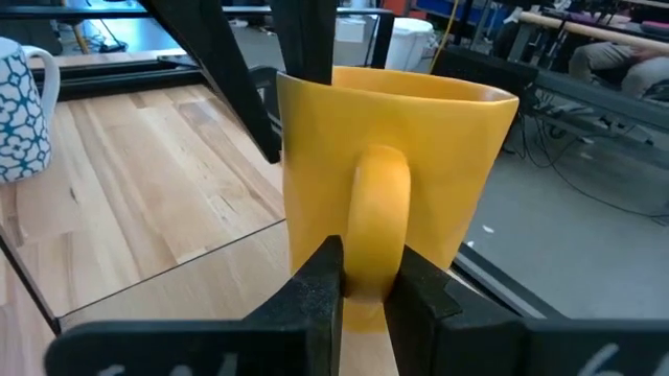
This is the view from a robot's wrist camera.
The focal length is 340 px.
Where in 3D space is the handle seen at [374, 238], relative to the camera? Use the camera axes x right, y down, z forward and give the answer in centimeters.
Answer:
(1.0, 1.2, 8.1)
